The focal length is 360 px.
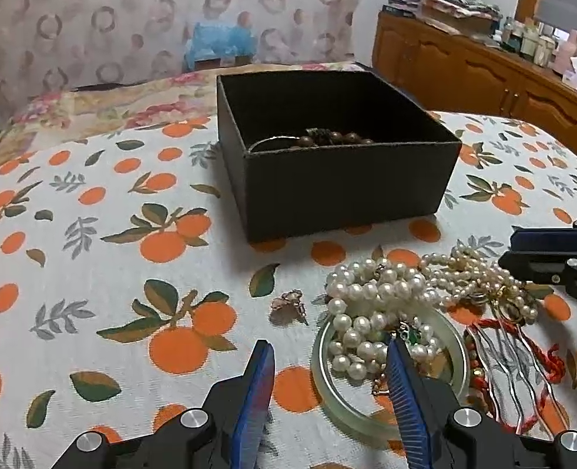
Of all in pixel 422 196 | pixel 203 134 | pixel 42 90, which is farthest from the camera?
pixel 42 90

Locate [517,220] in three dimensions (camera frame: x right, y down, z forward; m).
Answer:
(0.173, -0.014, 0.236)

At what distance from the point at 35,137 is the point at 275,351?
1116mm

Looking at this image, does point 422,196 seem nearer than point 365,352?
No

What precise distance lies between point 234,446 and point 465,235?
0.664 ft

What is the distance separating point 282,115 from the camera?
0.28m

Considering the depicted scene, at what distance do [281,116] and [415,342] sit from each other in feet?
0.67

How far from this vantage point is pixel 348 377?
145 mm

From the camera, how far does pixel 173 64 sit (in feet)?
6.03

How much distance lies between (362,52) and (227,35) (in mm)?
889

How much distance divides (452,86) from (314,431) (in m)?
1.84

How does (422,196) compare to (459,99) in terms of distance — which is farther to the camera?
(459,99)

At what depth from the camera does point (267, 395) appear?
0.349 feet

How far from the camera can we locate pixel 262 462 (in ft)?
0.38

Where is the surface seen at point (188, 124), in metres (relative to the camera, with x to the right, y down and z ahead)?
(-0.089, -0.097, 0.302)

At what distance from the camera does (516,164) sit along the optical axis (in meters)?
0.30

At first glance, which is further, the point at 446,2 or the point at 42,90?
the point at 42,90

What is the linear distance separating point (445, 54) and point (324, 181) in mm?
1806

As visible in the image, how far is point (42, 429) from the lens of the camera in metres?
0.11

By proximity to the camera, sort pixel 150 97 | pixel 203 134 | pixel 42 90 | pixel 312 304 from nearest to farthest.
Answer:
1. pixel 312 304
2. pixel 203 134
3. pixel 150 97
4. pixel 42 90

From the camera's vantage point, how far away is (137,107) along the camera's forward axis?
3.577 feet

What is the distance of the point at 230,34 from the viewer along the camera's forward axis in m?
1.79

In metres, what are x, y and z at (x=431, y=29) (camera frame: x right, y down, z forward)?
(0.721, -1.114, 1.593)
